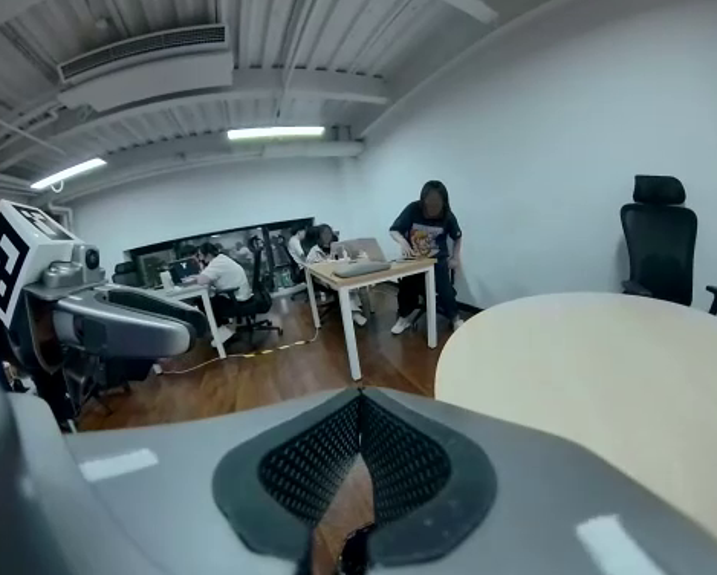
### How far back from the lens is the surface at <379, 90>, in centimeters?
approximately 201 cm

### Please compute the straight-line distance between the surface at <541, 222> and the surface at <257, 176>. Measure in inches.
approximately 135 in

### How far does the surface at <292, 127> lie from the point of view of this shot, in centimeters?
approximately 203 cm

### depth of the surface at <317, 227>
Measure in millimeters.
approximately 2422 mm

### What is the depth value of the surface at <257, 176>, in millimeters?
approximately 2996 mm

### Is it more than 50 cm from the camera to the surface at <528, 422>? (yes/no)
no

